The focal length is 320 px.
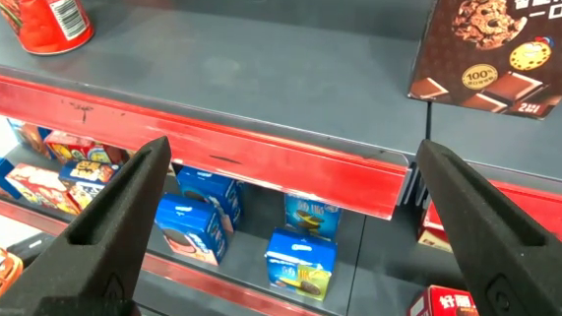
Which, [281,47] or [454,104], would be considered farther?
[281,47]

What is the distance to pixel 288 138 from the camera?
0.222 meters

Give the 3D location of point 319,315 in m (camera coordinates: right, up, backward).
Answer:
(0.062, -0.254, -0.516)

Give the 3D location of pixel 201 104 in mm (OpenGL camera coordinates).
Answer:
(-61, 40, -243)

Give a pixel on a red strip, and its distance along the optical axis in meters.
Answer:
(255,144), 0.224 meters

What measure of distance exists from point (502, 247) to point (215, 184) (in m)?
0.467

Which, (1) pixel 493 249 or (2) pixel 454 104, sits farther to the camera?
(2) pixel 454 104

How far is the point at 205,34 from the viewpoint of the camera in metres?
0.317

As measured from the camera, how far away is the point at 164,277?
597mm

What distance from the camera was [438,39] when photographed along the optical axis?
19.8 cm

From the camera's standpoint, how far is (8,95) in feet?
0.964

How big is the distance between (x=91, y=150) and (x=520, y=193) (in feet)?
2.363

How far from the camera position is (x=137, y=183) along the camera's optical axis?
9.0 cm

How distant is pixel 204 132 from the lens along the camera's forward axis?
234mm

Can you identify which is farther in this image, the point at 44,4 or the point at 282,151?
the point at 44,4

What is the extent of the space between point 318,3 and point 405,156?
228mm

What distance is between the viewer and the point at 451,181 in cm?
9.9

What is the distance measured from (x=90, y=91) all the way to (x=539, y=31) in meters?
0.315
